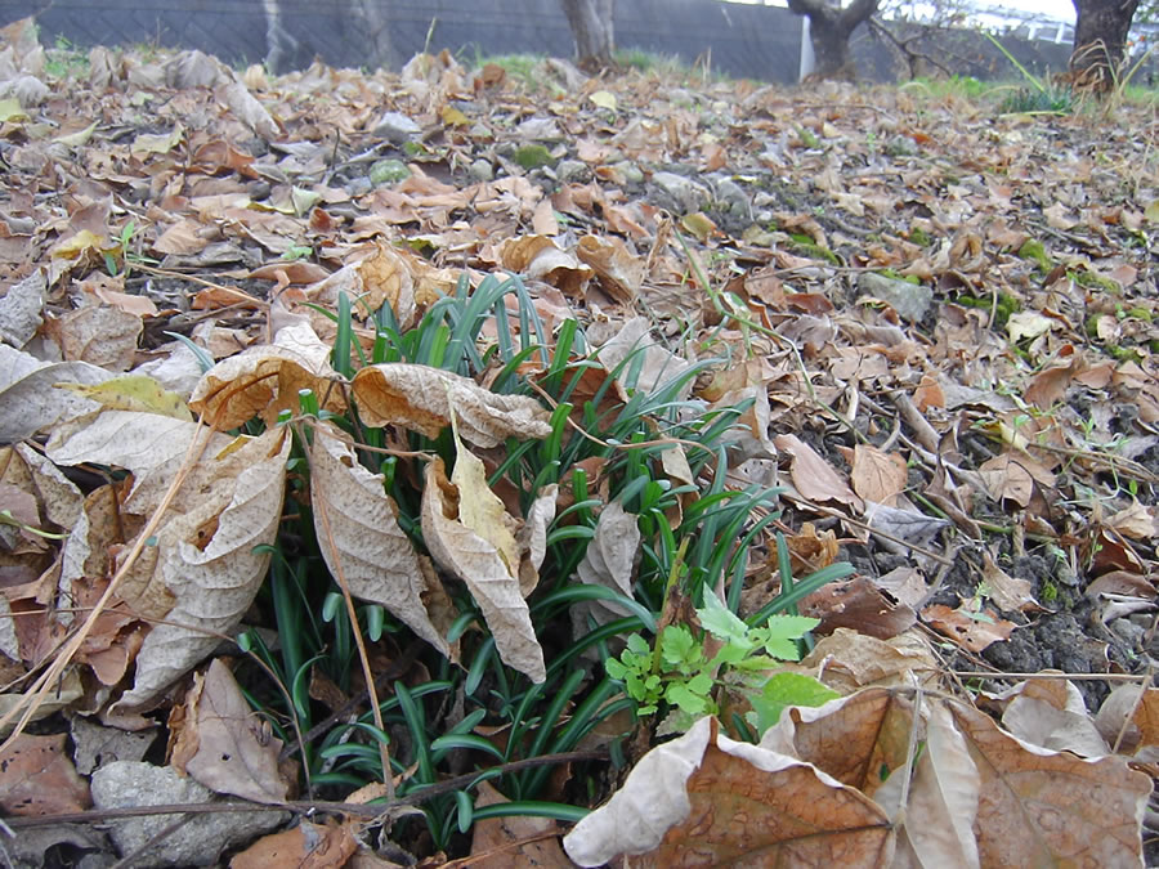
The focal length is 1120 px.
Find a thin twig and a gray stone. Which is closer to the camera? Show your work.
Thin twig: at (359, 644), depth ≈ 45.3 cm
Gray stone: at (896, 294), depth ≈ 101.2 cm
Compare the depths: 45.3 < 101.2
Closer: thin twig
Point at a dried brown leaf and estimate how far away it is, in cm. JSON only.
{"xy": [367, 537], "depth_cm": 47.7}
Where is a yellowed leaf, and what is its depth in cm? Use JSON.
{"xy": [480, 574], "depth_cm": 45.4}
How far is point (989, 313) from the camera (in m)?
1.043
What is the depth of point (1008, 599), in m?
0.654
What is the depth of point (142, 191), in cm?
94.9
